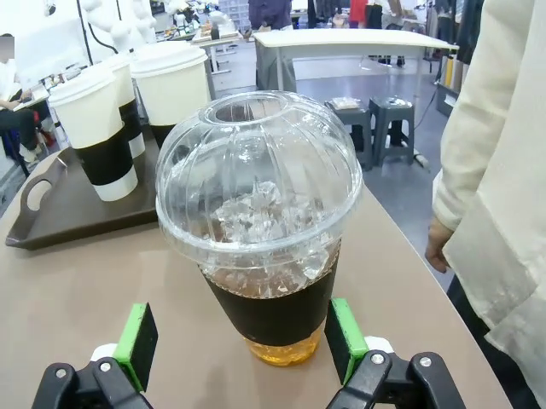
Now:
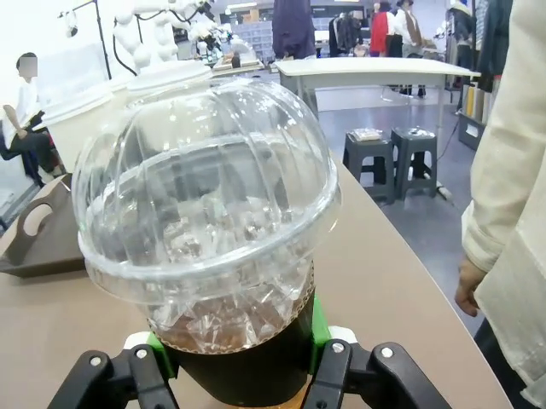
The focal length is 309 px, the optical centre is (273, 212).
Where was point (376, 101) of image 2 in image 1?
[355, 70]
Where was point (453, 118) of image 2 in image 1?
[431, 88]
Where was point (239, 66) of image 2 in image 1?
[218, 37]
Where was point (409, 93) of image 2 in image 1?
[388, 62]
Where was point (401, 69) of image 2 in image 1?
[381, 41]
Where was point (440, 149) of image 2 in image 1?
[417, 118]
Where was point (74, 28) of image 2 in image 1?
[52, 6]
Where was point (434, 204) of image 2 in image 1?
[411, 171]
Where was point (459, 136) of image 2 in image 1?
[437, 106]
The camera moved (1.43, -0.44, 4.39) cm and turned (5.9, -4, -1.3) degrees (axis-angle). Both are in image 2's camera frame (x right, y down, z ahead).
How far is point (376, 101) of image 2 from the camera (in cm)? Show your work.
In image 1: (355, 70)
Lens distortion: too large to triangulate
Depth ≈ 408.6 cm
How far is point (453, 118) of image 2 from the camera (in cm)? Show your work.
In image 1: (431, 88)
Lens distortion: too large to triangulate
Depth ≈ 321.3 cm
